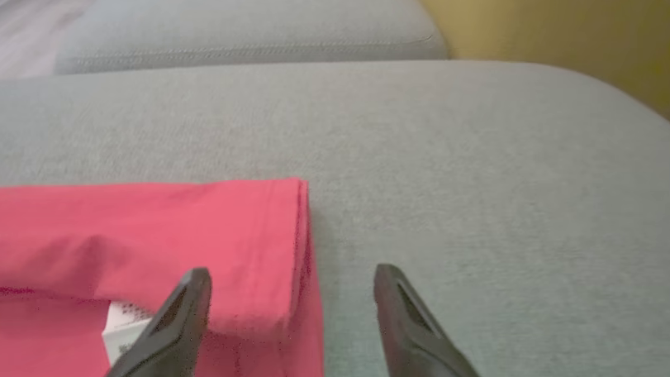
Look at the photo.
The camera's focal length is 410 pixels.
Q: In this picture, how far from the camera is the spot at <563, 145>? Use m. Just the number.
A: 0.297
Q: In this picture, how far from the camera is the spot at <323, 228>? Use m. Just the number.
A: 0.210
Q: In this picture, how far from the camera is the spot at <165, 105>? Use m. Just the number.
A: 0.303
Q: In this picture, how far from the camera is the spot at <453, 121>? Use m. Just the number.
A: 0.310
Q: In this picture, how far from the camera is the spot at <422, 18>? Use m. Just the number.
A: 0.625
